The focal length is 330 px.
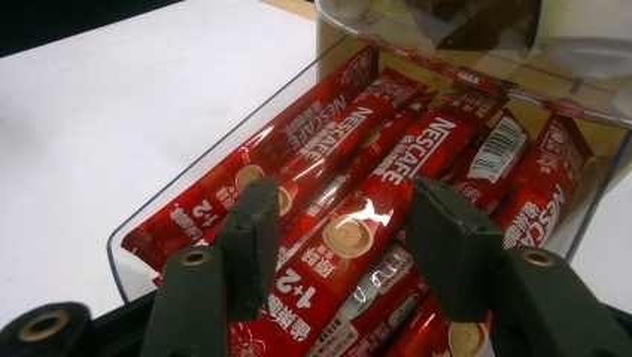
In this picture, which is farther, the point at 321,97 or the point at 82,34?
the point at 82,34

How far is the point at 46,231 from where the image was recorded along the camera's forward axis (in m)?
0.19

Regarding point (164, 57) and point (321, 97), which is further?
point (164, 57)

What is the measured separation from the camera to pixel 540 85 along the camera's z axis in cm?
9.9

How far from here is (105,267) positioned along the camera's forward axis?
0.17m

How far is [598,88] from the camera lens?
0.10 m

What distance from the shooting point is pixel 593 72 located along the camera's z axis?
0.305 ft

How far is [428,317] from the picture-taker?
97mm

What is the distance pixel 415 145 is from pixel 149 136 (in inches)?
7.85

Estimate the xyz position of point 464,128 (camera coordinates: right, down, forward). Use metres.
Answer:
(0.061, -0.021, 0.133)

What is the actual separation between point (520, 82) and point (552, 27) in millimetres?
17

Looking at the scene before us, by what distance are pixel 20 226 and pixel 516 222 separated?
0.830 feet

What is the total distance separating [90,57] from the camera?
0.32 metres

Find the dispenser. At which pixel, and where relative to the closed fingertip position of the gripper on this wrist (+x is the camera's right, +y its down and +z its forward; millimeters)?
(479, 30), offset (39, -50, -18)

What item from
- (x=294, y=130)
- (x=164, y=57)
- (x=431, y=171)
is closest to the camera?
(x=431, y=171)

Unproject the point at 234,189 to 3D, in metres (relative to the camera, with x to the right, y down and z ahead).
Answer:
(-0.033, 0.005, 0.133)

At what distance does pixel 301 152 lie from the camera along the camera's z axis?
143 mm

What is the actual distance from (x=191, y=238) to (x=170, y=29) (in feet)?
1.05
